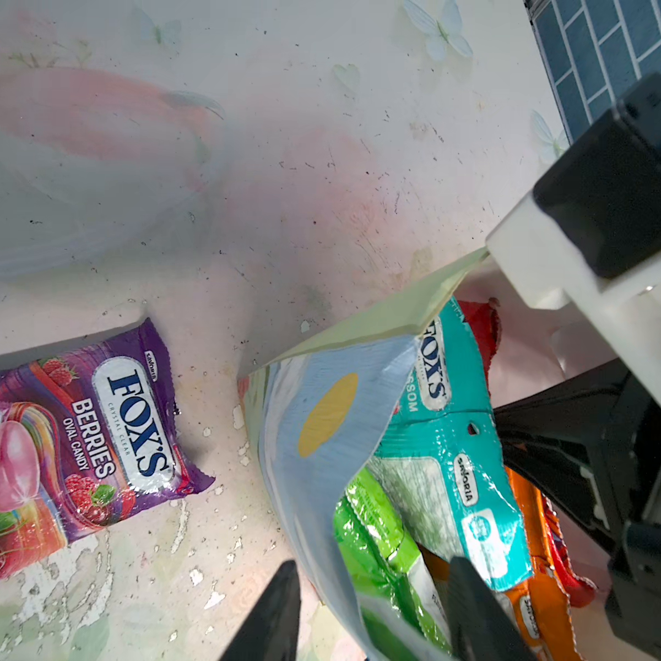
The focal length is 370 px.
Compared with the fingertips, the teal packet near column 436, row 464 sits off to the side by 2.6cm right.
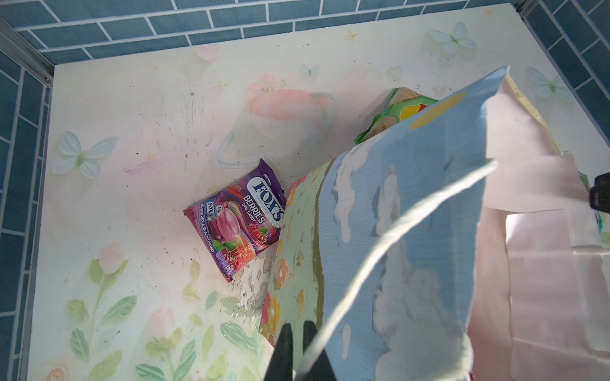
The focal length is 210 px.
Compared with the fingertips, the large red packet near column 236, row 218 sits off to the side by 9.8cm left.
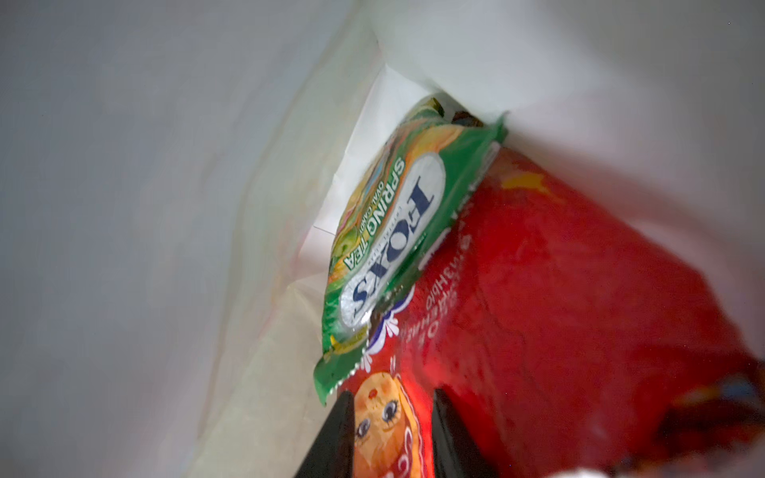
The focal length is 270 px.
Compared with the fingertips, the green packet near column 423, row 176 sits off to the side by 1.8cm right.
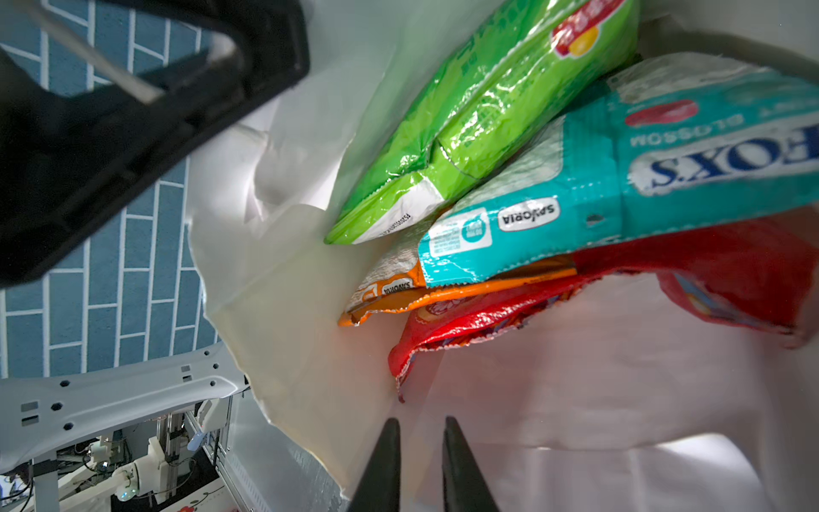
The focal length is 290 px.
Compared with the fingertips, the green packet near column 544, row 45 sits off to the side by 4.0cm right.
